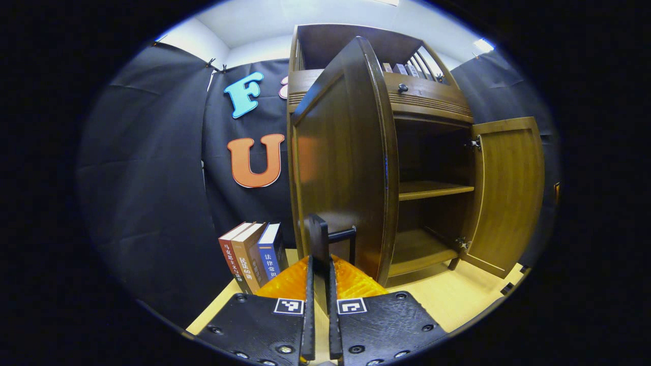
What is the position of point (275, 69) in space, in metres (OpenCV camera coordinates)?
(-0.278, -0.785, 0.716)

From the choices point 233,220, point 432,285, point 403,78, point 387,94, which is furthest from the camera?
point 233,220

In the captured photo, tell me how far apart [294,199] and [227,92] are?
907 millimetres

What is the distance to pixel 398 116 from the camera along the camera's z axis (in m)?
0.312

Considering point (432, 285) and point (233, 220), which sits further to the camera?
point (233, 220)

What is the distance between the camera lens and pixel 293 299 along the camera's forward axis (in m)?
0.071

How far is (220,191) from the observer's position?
0.750m

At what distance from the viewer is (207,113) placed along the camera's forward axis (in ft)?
2.194

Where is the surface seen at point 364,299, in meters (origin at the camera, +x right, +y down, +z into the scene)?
(0.023, 0.071, 0.065)

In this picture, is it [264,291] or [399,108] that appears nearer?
[264,291]

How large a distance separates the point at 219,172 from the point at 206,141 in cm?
22.0

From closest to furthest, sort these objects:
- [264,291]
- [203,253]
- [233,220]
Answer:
[264,291] → [203,253] → [233,220]

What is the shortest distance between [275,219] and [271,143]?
435 mm

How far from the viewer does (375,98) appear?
0.372 feet

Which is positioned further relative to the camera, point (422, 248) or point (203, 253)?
point (203, 253)

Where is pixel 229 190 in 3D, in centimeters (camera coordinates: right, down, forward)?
(-49.0, 3.7, 75.8)

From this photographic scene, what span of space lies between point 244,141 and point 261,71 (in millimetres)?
527

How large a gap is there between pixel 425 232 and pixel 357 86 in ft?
2.461

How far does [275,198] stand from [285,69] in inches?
33.72

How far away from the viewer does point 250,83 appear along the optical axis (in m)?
0.707

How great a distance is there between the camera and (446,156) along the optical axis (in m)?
0.471

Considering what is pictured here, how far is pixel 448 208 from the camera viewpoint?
1.567 ft

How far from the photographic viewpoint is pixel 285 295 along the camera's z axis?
2.95 inches
